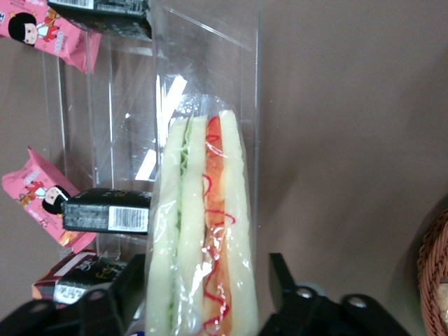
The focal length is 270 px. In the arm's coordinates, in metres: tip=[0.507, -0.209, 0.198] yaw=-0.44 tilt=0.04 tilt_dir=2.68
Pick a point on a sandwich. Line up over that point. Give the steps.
Sandwich: at (201, 294)
Spot straight below the gripper: (210, 261)
Error right in the picture ≈ 0.000 m
Error up in the picture ≈ 0.002 m
Picture right, in the arm's axes = (cos(yaw), sin(yaw)) = (cos(-0.44), sin(-0.44)) = (0.905, -0.426)
Picture up, in the arm's axes = (-sin(yaw), cos(yaw)) = (0.426, 0.905)
Move = error right × picture right + error up × picture up = 0.000 × (0.905, -0.426) + 0.002 × (0.426, 0.905) = (0.001, 0.002) m
New position = tip + move = (0.507, -0.209) + (0.001, 0.002) = (0.508, -0.207) m
Distance to move = √(0.001² + 0.002²) = 0.002 m
Lined up before the move (within 0.02 m)? 0.002 < 0.02, so yes
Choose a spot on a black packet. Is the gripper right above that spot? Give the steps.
Black packet: at (103, 210)
Spot straight below the gripper: (210, 261)
Error right in the picture ≈ -0.093 m
Error up in the picture ≈ 0.012 m
Picture right, in the arm's axes = (cos(yaw), sin(yaw)) = (cos(-0.44), sin(-0.44)) = (0.905, -0.426)
Picture up, in the arm's axes = (-sin(yaw), cos(yaw)) = (0.426, 0.905)
Move = error right × picture right + error up × picture up = -0.093 × (0.905, -0.426) + 0.012 × (0.426, 0.905) = (-0.079, 0.050) m
New position = tip + move = (0.507, -0.209) + (-0.079, 0.050) = (0.428, -0.159) m
Distance to move = √((-0.079)² + 0.050²) = 0.093 m
Lined up (within 0.02 m)? 0.093 ≥ 0.02, so no
